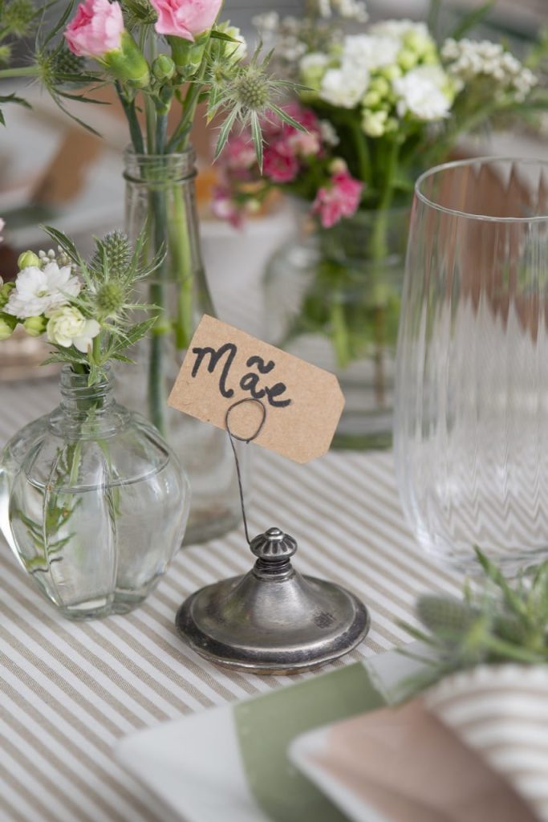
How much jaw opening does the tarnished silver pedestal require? I'd estimate 2.8 inches.
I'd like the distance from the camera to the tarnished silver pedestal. It's 26.2 inches away.
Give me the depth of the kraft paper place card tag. Maybe 26.3 inches.
